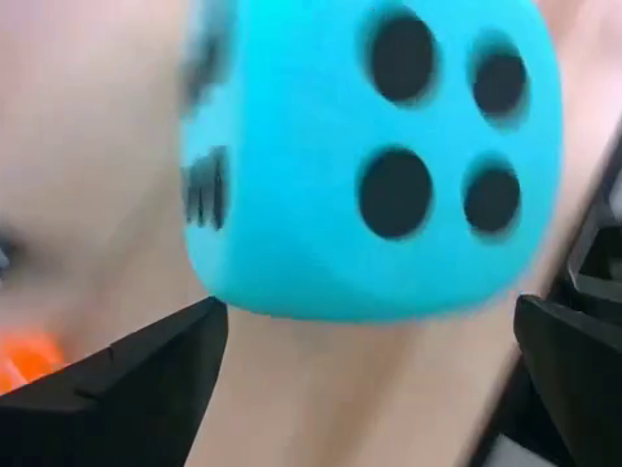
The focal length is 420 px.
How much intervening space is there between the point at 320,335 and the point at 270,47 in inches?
4.74

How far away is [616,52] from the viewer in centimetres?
22.7

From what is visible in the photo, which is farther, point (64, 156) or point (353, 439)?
point (353, 439)

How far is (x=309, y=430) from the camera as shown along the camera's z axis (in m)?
0.166

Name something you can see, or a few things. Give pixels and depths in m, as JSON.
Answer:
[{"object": "die", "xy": [371, 155], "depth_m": 0.075}]

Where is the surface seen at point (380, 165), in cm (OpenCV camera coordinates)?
(1.3, -1.2, 7.6)

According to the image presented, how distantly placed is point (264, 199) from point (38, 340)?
0.096 meters

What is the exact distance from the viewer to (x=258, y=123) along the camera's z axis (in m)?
0.068

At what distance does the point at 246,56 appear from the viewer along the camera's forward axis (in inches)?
2.62

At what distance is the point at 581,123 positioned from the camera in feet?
0.715

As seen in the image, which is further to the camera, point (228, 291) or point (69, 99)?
point (69, 99)

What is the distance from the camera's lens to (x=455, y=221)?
0.085 m

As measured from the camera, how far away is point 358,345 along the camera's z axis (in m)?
0.172

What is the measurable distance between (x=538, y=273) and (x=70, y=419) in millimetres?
219

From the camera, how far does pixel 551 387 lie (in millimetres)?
89

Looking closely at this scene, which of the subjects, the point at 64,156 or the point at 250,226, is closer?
the point at 250,226

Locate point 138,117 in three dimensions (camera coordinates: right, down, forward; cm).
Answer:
(-5.3, -3.6, 13.2)

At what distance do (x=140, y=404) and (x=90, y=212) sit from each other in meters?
0.079
